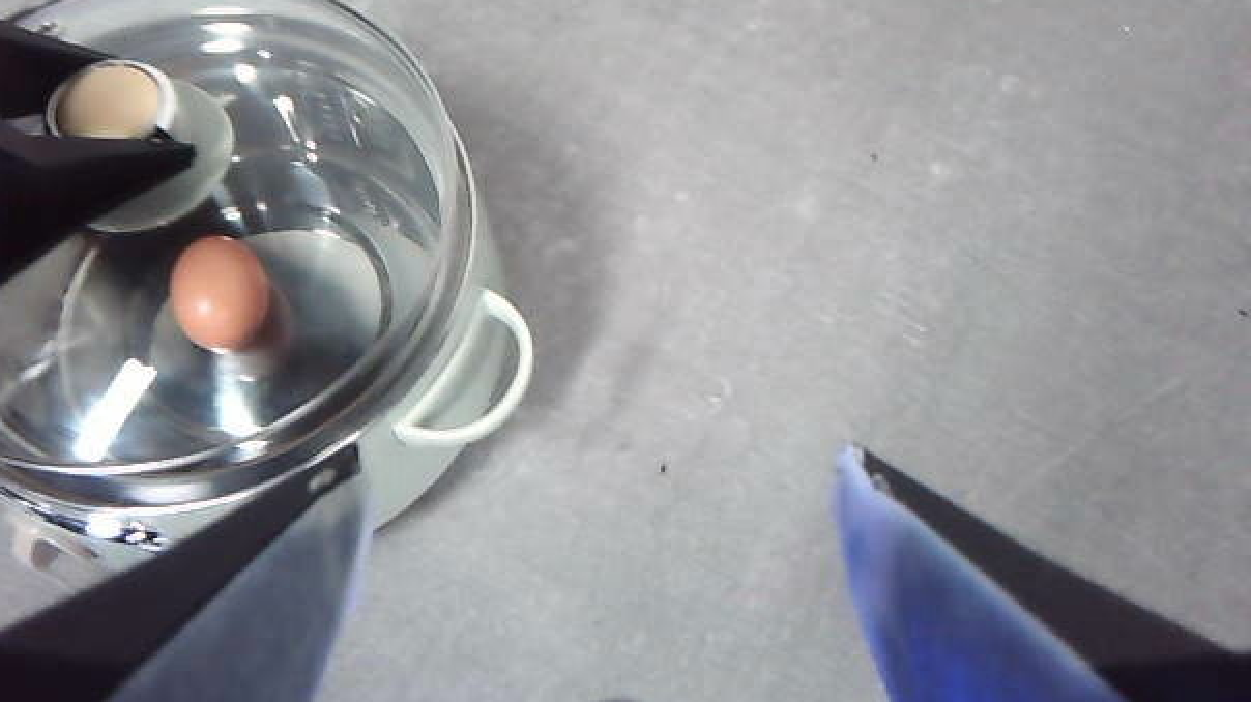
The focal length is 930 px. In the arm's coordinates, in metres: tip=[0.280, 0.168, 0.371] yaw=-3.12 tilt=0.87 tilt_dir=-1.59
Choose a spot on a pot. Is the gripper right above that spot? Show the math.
Pot: at (469, 396)
Where the gripper would land: (557, 695)
Error right in the image ≈ -0.044 m
Error up in the image ≈ 0.109 m
Image right, in the arm's axes = (cos(yaw), sin(yaw)) = (cos(-3.12), sin(-3.12)) = (-1.000, -0.022)
Image up, in the arm's axes = (-sin(yaw), cos(yaw)) = (0.022, -1.000)
Move = error right × image right + error up × image up = -0.044 × (-1.000, -0.022) + 0.109 × (0.022, -1.000) = (0.046, -0.108) m
New position = tip + move = (0.280, 0.168) + (0.046, -0.108) = (0.326, 0.060) m
Distance to move = √(0.046² + (-0.108)²) = 0.117 m
Lined up (within 0.02 m)? 0.117 ≥ 0.02, so no
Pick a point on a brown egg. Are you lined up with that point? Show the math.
Brown egg: at (220, 290)
Where the gripper would land: (557, 695)
Error right in the image ≈ -0.161 m
Error up in the image ≈ 0.160 m
Image right, in the arm's axes = (cos(yaw), sin(yaw)) = (cos(-3.12), sin(-3.12)) = (-1.000, -0.022)
Image up, in the arm's axes = (-sin(yaw), cos(yaw)) = (0.022, -1.000)
Move = error right × image right + error up × image up = -0.161 × (-1.000, -0.022) + 0.160 × (0.022, -1.000) = (0.165, -0.156) m
New position = tip + move = (0.280, 0.168) + (0.165, -0.156) = (0.445, 0.012) m
Distance to move = √(0.165² + (-0.156)²) = 0.227 m
Lined up (within 0.02 m)? 0.227 ≥ 0.02, so no
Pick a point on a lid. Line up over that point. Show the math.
Lid: at (351, 137)
Where the gripper would land: (557, 695)
Error right in the image ≈ -0.114 m
Error up in the image ≈ 0.249 m
Image right, in the arm's axes = (cos(yaw), sin(yaw)) = (cos(-3.12), sin(-3.12)) = (-1.000, -0.022)
Image up, in the arm's axes = (-sin(yaw), cos(yaw)) = (0.022, -1.000)
Move = error right × image right + error up × image up = -0.114 × (-1.000, -0.022) + 0.249 × (0.022, -1.000) = (0.119, -0.246) m
New position = tip + move = (0.280, 0.168) + (0.119, -0.246) = (0.399, -0.078) m
Distance to move = √(0.119² + (-0.246)²) = 0.273 m
Lined up before moving (within 0.02 m)? 0.273 ≥ 0.02, so no
